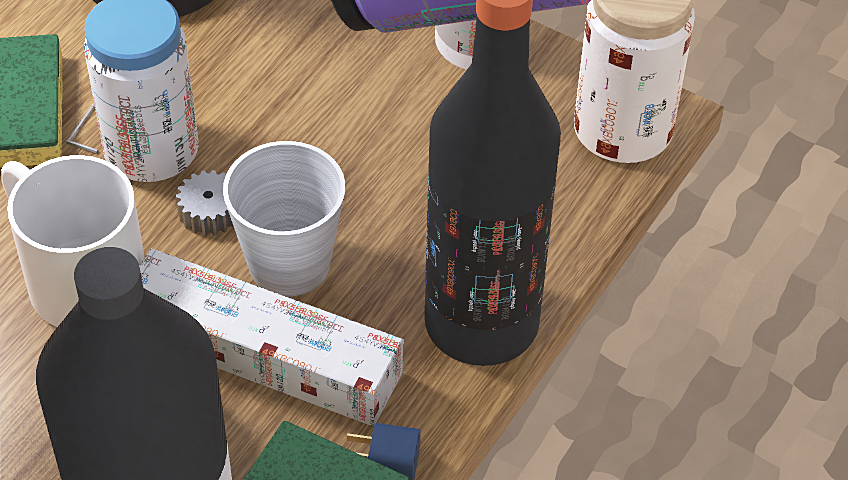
From this vantage point, how far off is the bottle seen at (130, 382)? Use meters. Reply in plain English. -> 0.86 meters from the camera.
Please report the distance between the lens and pixel (152, 130). Use meters. Reply in plain English. -> Pixel (152, 130) sits about 1.22 meters away.
I need to know which of the charger seen at (392, 447) and the hex key seen at (76, 131) is farther from the camera. Reply in plain English. -> The hex key, by depth.
If you stretched a string from pixel (163, 144) straight to the bottle seen at (130, 382), how long would it be? Use meters. Reply in plain English. -> Straight line: 0.40 meters.
